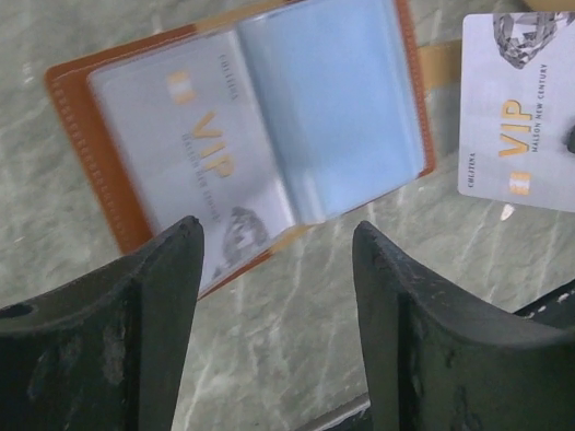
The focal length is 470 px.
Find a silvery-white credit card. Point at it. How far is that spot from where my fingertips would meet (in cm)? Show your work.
Where the fingertips would meet: pixel (276, 227), depth ≈ 14.9 cm
Silvery-white credit card: pixel (534, 54), depth ≈ 18.7 cm
Ahead = object depth - fingertip depth = 18.7 - 14.9 = 3.8 cm
Right of the fingertips ≈ 10.1 cm
Down from the fingertips ≈ -6.4 cm
Total distance = sqrt(ahead^2 + right^2 + down^2) = sqrt(3.8^2 + 10.1^2 + (-6.4)^2) = 12.5 cm
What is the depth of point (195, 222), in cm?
13.8
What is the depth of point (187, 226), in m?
0.131
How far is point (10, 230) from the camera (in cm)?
17.7
